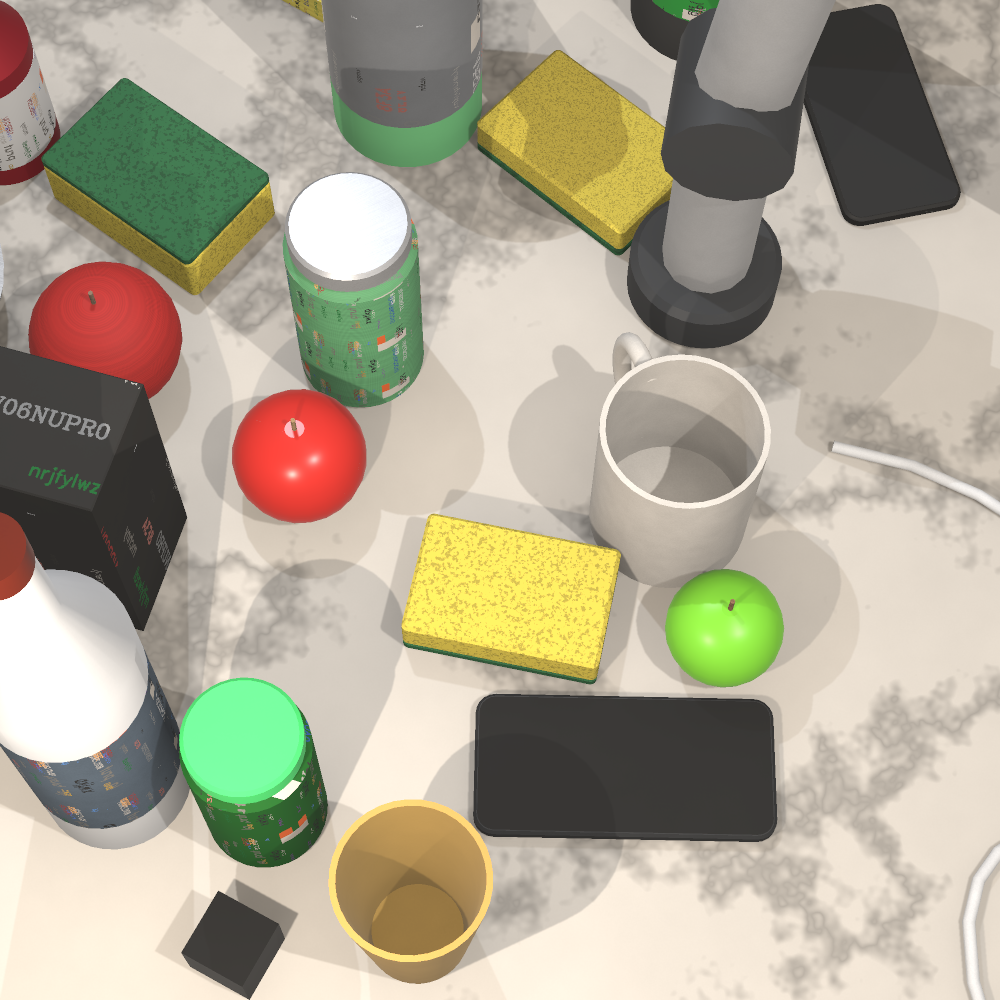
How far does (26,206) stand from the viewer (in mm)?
1172

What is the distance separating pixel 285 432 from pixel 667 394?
19.8cm

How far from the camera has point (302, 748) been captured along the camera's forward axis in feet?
2.99

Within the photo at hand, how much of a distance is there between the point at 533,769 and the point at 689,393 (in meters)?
0.21

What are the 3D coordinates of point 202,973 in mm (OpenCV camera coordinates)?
(-146, 232, 992)

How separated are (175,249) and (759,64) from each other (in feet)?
1.17

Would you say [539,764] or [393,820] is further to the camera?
[539,764]

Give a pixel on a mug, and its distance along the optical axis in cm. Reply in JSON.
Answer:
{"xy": [675, 457], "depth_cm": 110.5}

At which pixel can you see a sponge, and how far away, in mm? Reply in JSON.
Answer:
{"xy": [159, 185], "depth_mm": 1130}

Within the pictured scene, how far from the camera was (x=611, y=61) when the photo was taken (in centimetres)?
121.7

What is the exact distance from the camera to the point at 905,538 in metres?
1.09

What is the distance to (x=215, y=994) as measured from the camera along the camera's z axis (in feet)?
3.25

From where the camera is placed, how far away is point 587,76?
1.18 m

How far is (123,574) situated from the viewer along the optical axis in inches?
39.37

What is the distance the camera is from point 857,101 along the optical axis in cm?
119.6

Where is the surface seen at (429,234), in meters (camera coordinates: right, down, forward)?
(-0.041, -0.153, 1.166)

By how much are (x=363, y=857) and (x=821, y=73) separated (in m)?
0.56

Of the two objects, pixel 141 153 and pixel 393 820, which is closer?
pixel 393 820

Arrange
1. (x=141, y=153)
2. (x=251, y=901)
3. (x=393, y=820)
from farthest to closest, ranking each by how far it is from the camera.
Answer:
(x=141, y=153) → (x=251, y=901) → (x=393, y=820)
